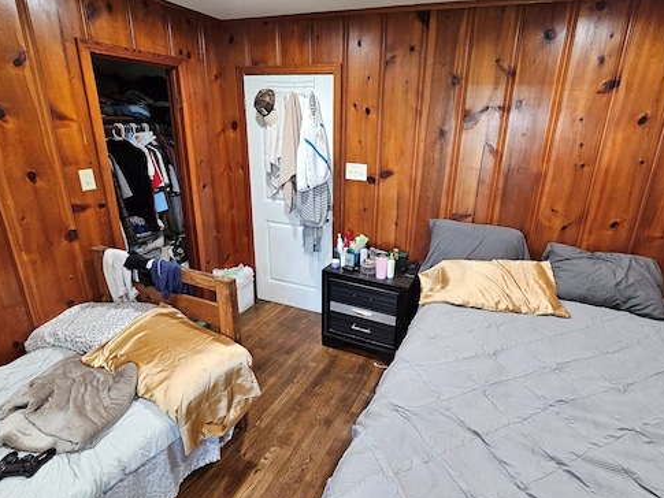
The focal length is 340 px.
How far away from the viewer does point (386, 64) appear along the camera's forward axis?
2239 millimetres

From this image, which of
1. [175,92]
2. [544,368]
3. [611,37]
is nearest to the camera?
[544,368]

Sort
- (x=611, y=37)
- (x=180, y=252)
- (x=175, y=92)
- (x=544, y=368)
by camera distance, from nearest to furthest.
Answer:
1. (x=544, y=368)
2. (x=611, y=37)
3. (x=175, y=92)
4. (x=180, y=252)

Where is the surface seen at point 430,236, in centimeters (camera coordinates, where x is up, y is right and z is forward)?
(10, 73, 243)

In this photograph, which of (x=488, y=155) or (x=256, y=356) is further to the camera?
(x=256, y=356)

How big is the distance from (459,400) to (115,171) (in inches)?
111

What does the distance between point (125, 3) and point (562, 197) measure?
290 cm

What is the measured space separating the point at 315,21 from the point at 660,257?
274cm

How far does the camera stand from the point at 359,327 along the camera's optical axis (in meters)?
2.48

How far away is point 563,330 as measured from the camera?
5.31ft

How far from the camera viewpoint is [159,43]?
2300 mm

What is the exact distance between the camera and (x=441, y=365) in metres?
1.40

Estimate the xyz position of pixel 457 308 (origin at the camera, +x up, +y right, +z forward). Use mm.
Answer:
(-322, 704, 1840)

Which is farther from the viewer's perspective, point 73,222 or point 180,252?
point 180,252

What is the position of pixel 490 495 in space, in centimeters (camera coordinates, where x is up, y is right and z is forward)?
(-66, 43, 92)

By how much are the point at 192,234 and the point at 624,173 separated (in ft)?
10.0

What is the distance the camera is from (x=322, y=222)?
271 centimetres

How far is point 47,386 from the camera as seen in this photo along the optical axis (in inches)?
60.7

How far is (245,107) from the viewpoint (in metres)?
2.80

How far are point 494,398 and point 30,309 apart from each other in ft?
7.41

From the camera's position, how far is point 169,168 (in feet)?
10.1

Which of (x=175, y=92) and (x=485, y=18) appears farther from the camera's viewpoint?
(x=175, y=92)

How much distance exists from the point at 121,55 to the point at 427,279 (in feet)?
7.44
